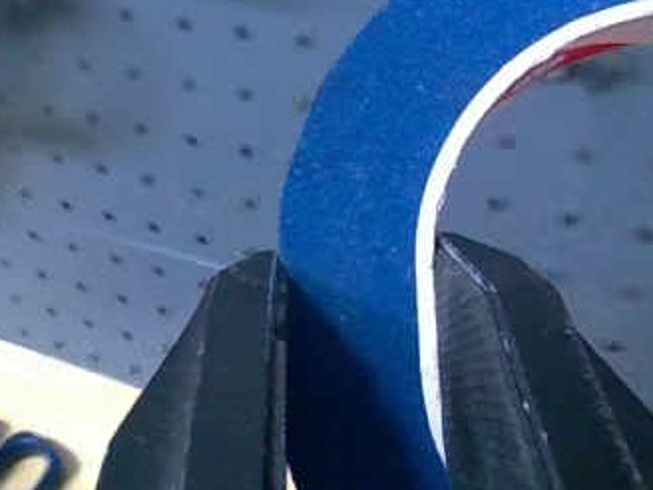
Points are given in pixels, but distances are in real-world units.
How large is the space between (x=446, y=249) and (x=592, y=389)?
1.04 inches

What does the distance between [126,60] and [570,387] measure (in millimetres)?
257

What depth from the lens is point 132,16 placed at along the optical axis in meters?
0.282

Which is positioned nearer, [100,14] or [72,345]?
[100,14]

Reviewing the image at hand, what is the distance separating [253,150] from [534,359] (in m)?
0.234

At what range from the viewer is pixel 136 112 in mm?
307

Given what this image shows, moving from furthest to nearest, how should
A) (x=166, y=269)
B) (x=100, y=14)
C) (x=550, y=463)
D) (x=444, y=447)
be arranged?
(x=166, y=269) → (x=100, y=14) → (x=444, y=447) → (x=550, y=463)

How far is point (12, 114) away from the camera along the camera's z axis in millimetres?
332

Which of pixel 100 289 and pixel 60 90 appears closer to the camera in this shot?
pixel 60 90

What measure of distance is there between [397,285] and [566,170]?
17.5 cm

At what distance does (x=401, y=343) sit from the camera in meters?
0.092

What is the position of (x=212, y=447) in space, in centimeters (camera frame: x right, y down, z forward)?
(-0.9, 1.6, 6.4)

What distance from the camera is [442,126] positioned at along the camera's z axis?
9.9 centimetres

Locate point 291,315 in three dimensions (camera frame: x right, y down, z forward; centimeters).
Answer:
(-0.4, 0.8, 9.5)

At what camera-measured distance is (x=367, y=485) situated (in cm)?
9.0

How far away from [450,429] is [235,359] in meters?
0.026

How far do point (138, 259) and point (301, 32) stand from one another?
14.7 centimetres

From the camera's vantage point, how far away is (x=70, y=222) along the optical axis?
0.360m

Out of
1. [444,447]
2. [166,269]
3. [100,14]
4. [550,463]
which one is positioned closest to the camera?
[550,463]

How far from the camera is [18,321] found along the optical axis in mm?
425

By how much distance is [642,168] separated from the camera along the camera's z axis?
0.240 m

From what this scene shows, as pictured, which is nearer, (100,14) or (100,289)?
(100,14)

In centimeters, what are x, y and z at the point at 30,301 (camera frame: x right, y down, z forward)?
(-15.7, 3.0, 41.0)
